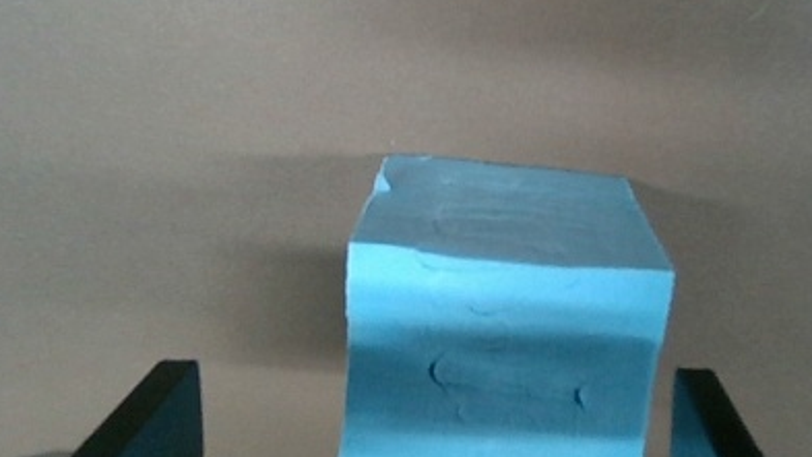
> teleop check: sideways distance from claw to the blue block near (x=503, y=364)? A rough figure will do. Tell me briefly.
13 mm right, roughly.
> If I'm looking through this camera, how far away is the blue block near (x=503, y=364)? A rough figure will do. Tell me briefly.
Approximately 151 mm.
